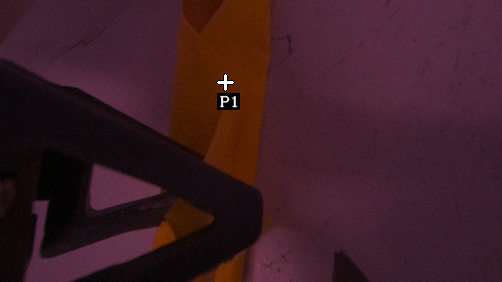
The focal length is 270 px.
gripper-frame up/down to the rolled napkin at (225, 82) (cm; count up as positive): +4.1
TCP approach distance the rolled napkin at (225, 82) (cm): 6.4
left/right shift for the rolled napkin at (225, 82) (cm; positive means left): +1.1
